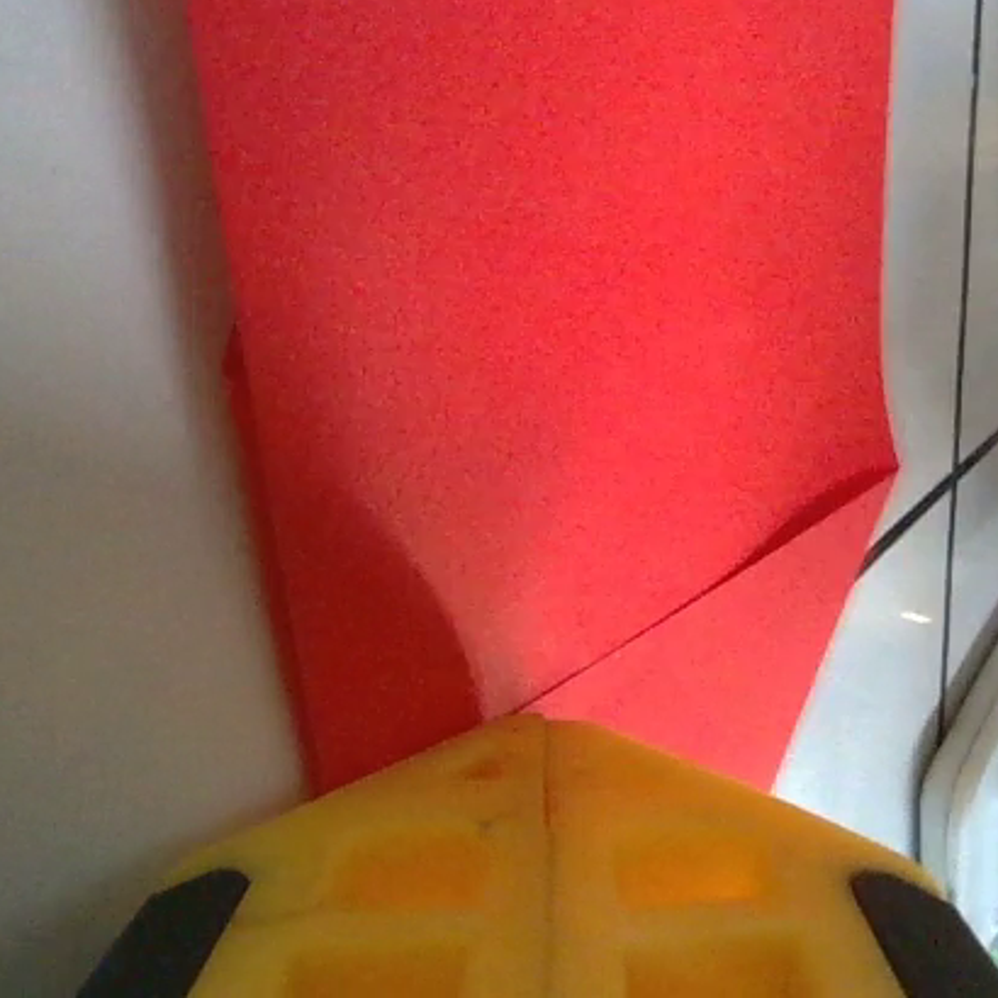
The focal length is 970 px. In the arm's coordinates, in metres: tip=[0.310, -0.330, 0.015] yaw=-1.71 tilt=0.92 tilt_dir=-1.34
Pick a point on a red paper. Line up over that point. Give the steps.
Red paper: at (541, 86)
Spot straight below the gripper: (512, 760)
Gap right in the image ≈ 0.003 m
Gap up in the image ≈ 0.065 m
Image right, in the arm's axes = (cos(yaw), sin(yaw)) = (cos(-1.71), sin(-1.71)) = (-0.139, -0.990)
Image up, in the arm's axes = (-sin(yaw), cos(yaw)) = (0.990, -0.139)
Move = gap right × image right + gap up × image up = 0.003 × (-0.139, -0.990) + 0.065 × (0.990, -0.139) = (0.064, -0.012) m
New position = tip + move = (0.310, -0.330) + (0.064, -0.012) = (0.374, -0.342) m
Length of the move = √(0.064² + (-0.012)²) = 0.065 m
Already lined up (within 0.02 m)? 0.065 ≥ 0.02, so no
